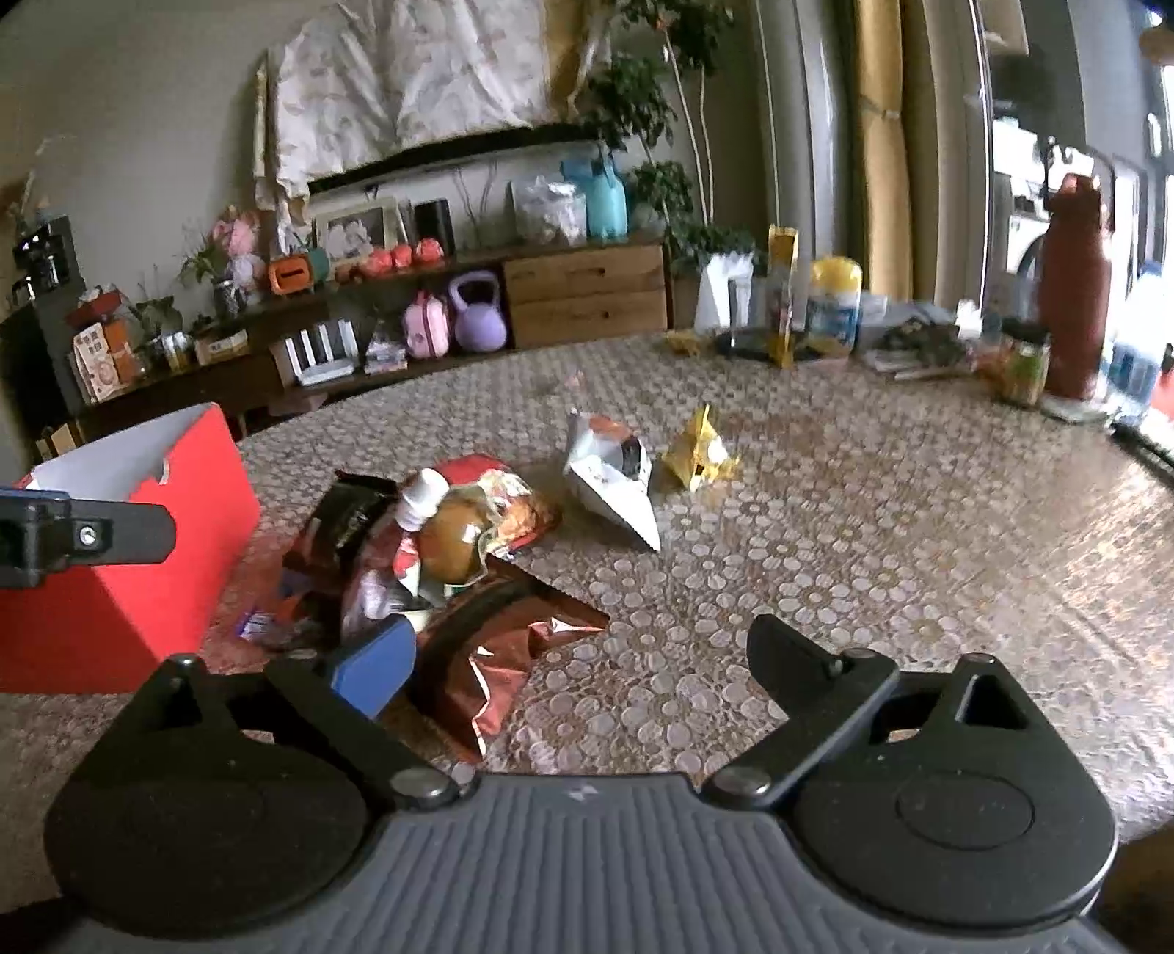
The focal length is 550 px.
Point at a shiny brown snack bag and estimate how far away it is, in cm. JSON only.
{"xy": [478, 647], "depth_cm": 22.8}
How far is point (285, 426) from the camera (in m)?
0.594
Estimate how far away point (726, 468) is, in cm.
38.8
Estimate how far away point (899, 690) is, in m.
0.077
